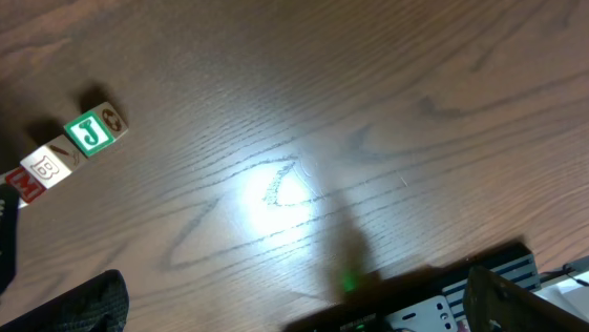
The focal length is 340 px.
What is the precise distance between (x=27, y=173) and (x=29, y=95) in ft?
0.24

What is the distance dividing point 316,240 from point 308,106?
0.14 metres

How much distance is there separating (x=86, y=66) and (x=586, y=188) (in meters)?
0.49

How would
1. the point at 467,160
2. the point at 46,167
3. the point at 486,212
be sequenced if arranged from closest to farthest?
the point at 46,167 → the point at 467,160 → the point at 486,212

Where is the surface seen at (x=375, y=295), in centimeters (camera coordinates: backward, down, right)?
(-40.0, 15.3, 9.5)

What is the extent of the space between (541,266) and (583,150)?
5.70 inches

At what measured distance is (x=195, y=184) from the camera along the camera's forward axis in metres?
0.33

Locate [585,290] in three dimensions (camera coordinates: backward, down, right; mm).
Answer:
(-401, 147, 343)

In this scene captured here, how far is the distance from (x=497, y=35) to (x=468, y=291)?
274mm

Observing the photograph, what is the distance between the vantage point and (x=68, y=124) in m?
0.27

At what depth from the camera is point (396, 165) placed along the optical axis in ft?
1.09

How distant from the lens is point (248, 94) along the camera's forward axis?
0.30 m

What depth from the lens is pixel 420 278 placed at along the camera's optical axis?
1.292 feet

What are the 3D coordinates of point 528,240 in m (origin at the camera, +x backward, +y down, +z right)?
(-0.380, 0.083, 0.261)

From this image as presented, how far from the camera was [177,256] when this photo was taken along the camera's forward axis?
1.185ft

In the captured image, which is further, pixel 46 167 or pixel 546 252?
pixel 546 252

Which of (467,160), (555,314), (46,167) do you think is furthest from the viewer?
(467,160)

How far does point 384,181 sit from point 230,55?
18.6 centimetres

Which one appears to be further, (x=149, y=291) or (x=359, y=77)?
(x=149, y=291)

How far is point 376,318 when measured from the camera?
0.38m

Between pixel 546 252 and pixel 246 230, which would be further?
pixel 546 252

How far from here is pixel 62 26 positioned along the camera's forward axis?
266 mm

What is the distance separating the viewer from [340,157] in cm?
32.5
